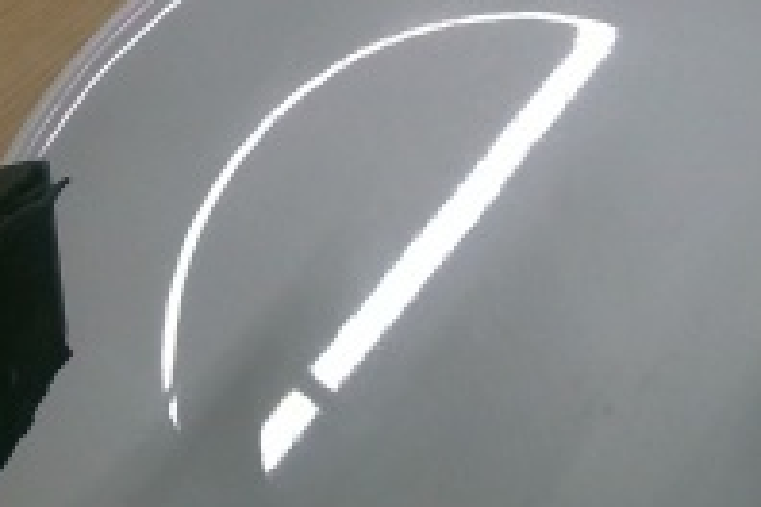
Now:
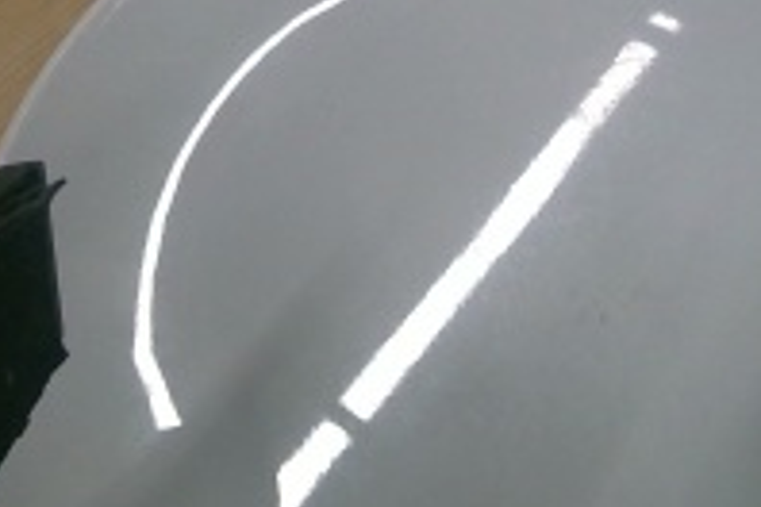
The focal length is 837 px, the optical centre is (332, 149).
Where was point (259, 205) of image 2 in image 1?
[249, 280]
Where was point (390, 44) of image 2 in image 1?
[384, 103]
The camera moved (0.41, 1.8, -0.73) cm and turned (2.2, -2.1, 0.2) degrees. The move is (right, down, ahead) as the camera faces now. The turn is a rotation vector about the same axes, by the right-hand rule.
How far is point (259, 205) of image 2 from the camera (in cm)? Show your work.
Same point in image 1: (249, 280)
Lens distortion: small
Without the rotation = (249, 280) rotated by (-2.2, 2.1, -0.2) degrees = (280, 313)
Disparity in y = 313 − 205 = 108 px
Pixels from centre = 313 − 149 = 164 px
Depth = (focal length × move down − pixels from centre × move ahead) ÷ disparity = (837 × 1.8 − 164 × (-0.73)) ÷ 108 = (1506.6 − (-119.72)) ÷ 108 = 1626.32 ÷ 108 = 15.1 cm
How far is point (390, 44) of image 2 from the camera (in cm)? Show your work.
Same point in image 1: (384, 103)
Lens distortion: small
Without the rotation = (384, 103) rotated by (-2.2, 2.1, -0.2) degrees = (415, 135)
Disparity in y = 135 − 44 = 91 px
Pixels from centre = 135 − 149 = -14 px
Depth = (focal length × move down − pixels from centre × move ahead) ÷ disparity = (837 × 1.8 − (-14) × (-0.73)) ÷ 91 = (1506.6 − 10.22) ÷ 91 = 1496.38 ÷ 91 = 16.4 cm
